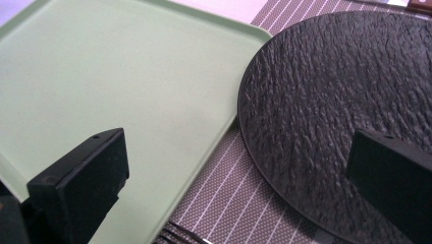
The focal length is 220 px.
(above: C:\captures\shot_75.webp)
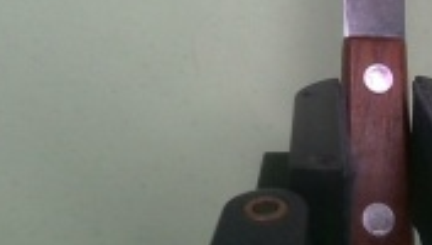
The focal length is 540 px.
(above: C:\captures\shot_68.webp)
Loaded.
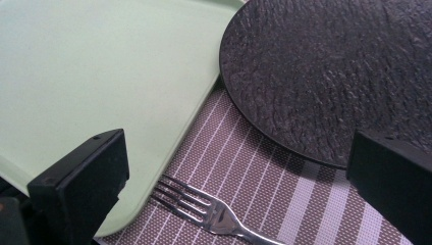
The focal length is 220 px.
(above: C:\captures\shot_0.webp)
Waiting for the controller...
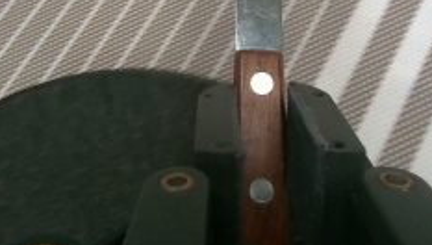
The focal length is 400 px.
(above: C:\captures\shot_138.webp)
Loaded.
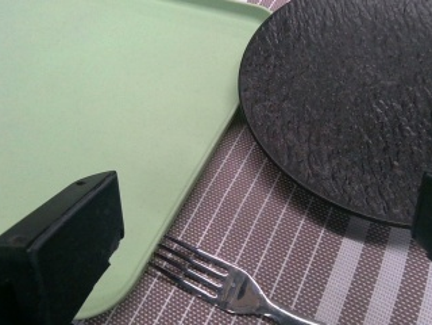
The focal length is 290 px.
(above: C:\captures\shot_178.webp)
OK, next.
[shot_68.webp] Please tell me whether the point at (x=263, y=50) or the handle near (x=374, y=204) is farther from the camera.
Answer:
The point at (x=263, y=50).
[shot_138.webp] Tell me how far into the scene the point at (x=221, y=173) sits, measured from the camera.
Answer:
Around 0.07 m.
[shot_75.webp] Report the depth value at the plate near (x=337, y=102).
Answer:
Around 0.19 m.
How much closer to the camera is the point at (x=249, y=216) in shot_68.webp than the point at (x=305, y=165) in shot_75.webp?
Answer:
0.09 m.
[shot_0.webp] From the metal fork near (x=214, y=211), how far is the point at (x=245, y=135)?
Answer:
Around 0.07 m.
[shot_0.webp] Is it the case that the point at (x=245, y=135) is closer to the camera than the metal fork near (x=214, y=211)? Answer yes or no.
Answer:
No.
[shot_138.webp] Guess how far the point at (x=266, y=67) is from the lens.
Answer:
Around 0.09 m.
